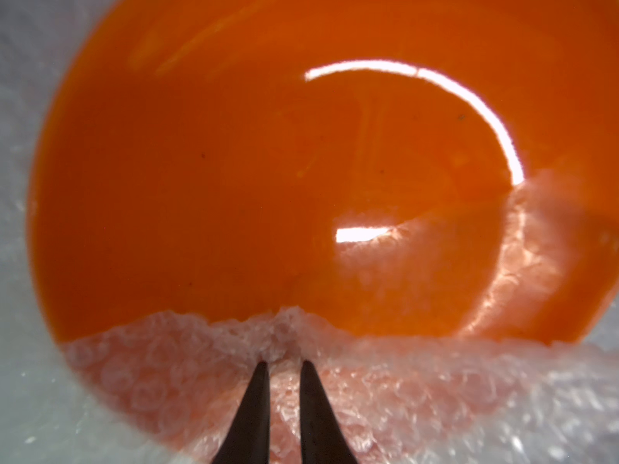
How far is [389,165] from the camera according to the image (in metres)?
0.08

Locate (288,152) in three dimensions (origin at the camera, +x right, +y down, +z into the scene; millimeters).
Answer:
(-7, -22, 78)

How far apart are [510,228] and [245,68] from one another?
0.10 m

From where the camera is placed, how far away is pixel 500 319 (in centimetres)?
11.3

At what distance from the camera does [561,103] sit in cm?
7.7

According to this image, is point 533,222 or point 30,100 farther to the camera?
point 533,222

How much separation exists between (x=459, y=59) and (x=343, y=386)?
0.11 meters

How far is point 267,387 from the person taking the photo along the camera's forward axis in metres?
0.08

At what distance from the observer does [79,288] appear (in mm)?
81

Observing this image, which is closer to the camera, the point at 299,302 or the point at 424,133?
the point at 424,133

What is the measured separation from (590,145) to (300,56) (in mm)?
88

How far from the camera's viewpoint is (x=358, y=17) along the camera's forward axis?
0.06 m

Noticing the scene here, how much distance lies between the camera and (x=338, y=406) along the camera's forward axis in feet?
0.34

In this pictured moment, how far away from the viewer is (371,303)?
0.341 ft

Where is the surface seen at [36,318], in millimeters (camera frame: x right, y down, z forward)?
(-88, 26, 78)

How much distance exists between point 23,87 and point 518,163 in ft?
0.46
